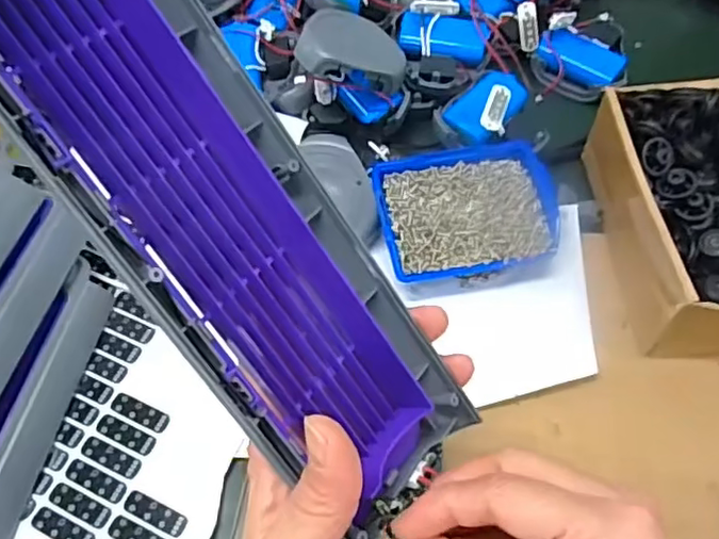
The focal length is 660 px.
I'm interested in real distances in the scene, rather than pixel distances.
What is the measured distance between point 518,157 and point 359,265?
0.707 ft

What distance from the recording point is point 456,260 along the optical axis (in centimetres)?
41.2

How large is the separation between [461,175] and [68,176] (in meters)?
0.282

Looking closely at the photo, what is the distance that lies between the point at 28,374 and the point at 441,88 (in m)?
0.338

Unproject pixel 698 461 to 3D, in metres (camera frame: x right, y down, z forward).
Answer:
(0.192, 0.109, 0.375)

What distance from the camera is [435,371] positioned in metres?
0.277

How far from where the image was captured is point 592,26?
0.535 m

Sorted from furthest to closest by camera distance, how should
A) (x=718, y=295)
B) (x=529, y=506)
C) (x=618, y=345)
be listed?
1. (x=618, y=345)
2. (x=718, y=295)
3. (x=529, y=506)

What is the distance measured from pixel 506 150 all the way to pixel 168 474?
0.292m

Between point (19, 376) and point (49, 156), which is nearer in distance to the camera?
point (49, 156)

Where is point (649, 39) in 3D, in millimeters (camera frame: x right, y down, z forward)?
(242, -192, 546)

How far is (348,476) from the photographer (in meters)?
0.210

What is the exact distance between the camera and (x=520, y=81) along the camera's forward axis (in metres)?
0.480

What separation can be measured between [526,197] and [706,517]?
209mm

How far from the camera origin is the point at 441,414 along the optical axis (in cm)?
28.4

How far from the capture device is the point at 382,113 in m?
0.473

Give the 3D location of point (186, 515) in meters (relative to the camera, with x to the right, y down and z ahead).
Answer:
(-0.095, 0.136, 0.367)

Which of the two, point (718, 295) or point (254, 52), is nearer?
point (718, 295)

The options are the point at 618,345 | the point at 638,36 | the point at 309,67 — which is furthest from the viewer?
the point at 638,36

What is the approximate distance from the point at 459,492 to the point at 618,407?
0.198 meters

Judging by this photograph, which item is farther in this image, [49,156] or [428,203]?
[428,203]

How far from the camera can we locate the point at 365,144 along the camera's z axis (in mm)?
440

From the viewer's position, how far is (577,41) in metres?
0.516
